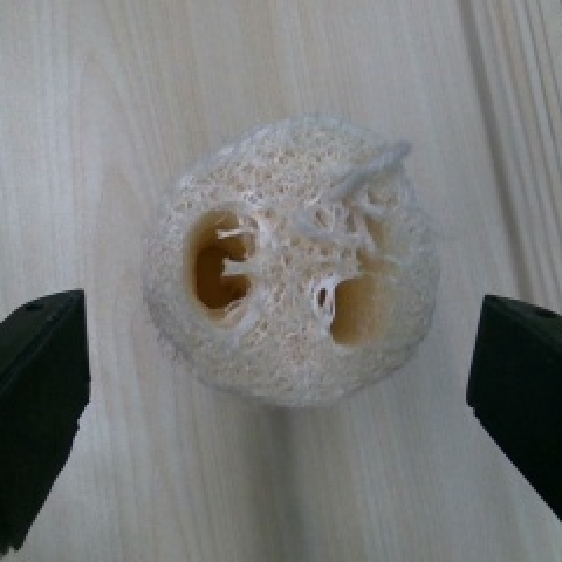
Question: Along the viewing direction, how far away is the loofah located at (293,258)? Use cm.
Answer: 10.7

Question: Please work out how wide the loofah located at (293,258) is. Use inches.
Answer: 2.4

